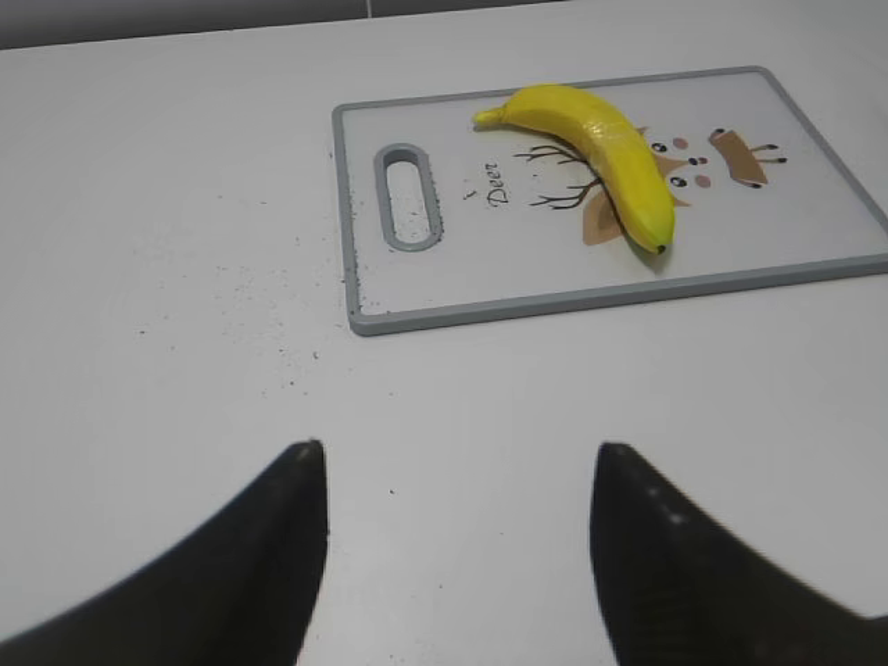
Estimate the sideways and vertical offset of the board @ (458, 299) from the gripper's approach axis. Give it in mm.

3 mm right and 66 mm down

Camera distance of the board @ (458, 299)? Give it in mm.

Approx. 421 mm

